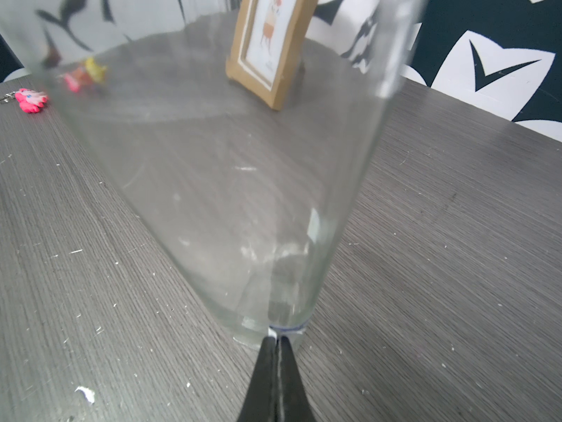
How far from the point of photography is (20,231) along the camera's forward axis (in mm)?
228

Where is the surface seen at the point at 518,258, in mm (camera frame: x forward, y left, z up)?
(205, -206, -38)

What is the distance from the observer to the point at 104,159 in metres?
0.301

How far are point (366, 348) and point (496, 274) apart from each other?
0.427 ft

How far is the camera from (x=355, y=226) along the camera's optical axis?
0.226 metres

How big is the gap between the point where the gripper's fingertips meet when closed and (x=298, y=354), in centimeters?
8.2

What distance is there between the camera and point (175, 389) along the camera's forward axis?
0.154m

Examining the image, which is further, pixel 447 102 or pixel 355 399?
pixel 447 102

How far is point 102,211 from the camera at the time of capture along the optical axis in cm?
24.0

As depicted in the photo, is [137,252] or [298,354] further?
[137,252]

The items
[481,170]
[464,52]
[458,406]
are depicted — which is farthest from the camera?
[464,52]

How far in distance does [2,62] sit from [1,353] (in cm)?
54.1

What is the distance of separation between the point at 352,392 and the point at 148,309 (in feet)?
0.515

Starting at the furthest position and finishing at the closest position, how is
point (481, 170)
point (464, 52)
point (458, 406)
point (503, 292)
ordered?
1. point (464, 52)
2. point (481, 170)
3. point (503, 292)
4. point (458, 406)

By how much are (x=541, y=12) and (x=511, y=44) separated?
3.3 centimetres

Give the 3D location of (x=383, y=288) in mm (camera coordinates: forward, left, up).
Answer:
(190, -82, -59)

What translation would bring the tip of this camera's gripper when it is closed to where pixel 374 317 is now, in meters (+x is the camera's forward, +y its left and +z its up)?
(0.083, -0.070, -0.024)

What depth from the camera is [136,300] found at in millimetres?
188

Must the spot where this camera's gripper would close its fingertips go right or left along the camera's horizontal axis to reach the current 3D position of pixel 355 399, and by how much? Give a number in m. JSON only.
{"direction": "right", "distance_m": 0.047}

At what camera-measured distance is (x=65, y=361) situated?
0.165 meters

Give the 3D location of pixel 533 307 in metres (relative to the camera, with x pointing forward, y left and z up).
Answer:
(0.181, -0.194, -0.069)

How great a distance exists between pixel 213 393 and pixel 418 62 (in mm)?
493

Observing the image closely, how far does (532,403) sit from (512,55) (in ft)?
1.211

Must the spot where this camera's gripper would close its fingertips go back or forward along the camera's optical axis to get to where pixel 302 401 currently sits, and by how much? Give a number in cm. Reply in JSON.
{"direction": "back", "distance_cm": 2.7}

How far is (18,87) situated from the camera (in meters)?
0.399

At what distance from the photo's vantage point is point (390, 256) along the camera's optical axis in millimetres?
207

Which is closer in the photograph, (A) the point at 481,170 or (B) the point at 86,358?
(B) the point at 86,358
